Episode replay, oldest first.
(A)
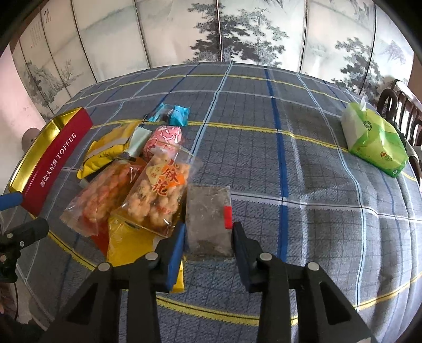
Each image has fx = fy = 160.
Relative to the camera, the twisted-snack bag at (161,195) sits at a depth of 12 cm.
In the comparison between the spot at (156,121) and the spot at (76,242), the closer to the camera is the spot at (76,242).
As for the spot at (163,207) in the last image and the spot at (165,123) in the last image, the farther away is the spot at (165,123) in the last image.
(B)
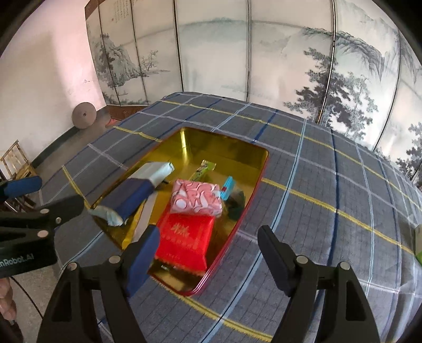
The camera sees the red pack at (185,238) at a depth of 14 cm.
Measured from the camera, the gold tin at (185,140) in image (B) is 32 cm away.
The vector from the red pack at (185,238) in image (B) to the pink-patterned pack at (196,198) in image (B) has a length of 4 cm.
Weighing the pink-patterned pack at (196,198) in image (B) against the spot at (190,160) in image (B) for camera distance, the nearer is the pink-patterned pack at (196,198) in image (B).
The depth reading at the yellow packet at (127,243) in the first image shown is 11 cm.
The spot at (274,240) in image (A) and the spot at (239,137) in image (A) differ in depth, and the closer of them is the spot at (274,240) in image (A).
